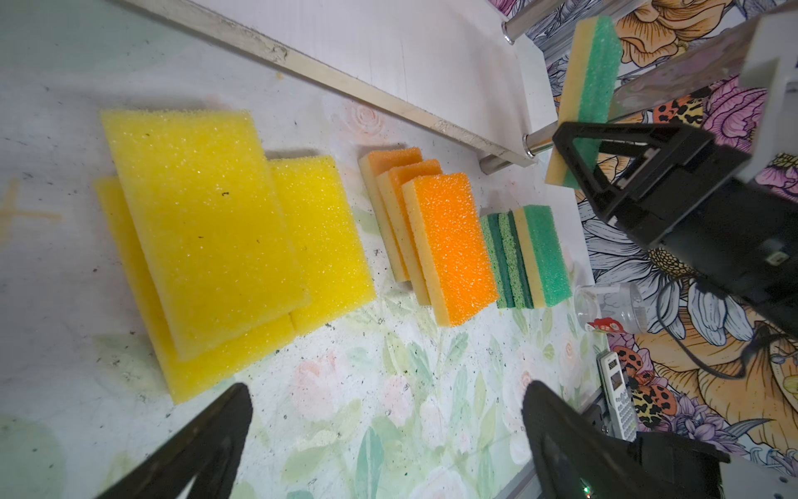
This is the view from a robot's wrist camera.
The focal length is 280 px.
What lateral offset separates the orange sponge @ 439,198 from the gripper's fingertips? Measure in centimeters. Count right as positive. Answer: 4.4
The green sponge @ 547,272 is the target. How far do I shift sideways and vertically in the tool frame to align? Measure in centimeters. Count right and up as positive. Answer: (19.1, -9.3)
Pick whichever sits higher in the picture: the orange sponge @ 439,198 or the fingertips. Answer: the orange sponge @ 439,198
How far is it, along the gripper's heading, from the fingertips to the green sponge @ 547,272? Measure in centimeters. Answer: 21.7
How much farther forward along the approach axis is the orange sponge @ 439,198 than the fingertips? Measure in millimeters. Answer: 160
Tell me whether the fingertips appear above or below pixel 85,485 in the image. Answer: above
